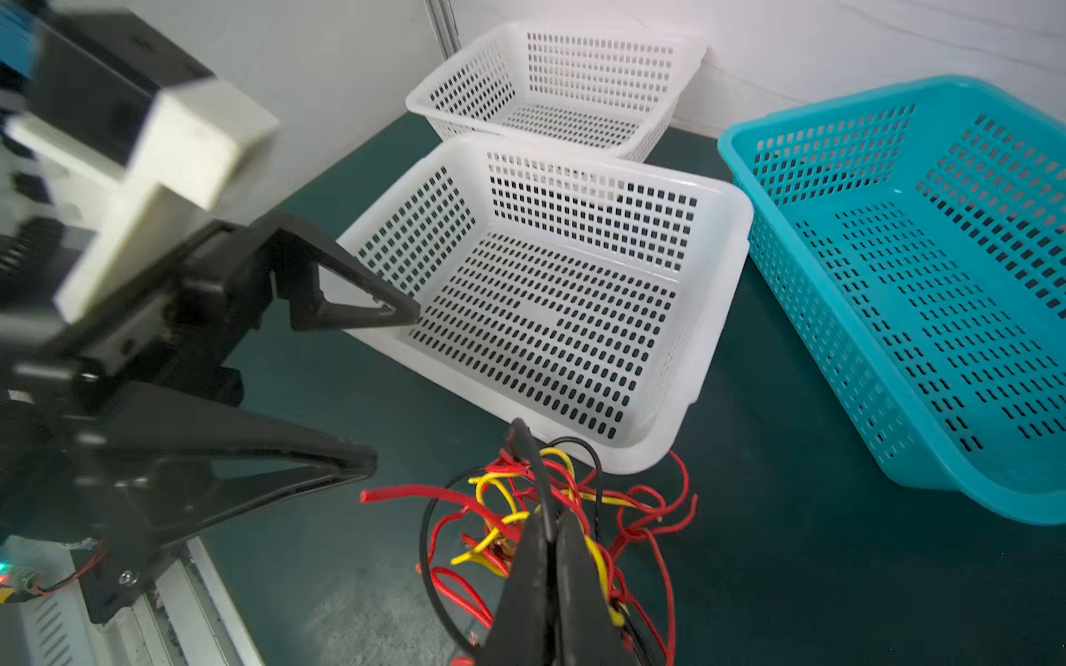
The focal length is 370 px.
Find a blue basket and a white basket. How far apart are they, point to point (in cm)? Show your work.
Blue basket: pixel (905, 186), depth ~ 43.6 cm
White basket: pixel (586, 86), depth ~ 61.9 cm
Difference in the image plane ~ 41.3 cm
Depth difference = 61.9 - 43.6 = 18.3 cm
Total distance = sqrt(difference in the image plane**2 + depth difference**2) = sqrt(41.3**2 + 18.3**2) = 45.2 cm
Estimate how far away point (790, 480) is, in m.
0.305
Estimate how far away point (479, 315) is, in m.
0.433
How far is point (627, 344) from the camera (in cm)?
38.7
